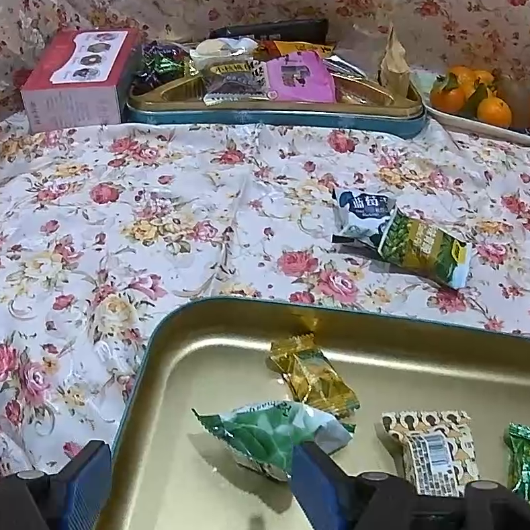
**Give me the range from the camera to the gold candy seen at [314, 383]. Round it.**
25 centimeters

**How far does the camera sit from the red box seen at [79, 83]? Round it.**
43 centimeters

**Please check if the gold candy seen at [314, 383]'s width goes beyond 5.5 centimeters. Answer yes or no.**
No

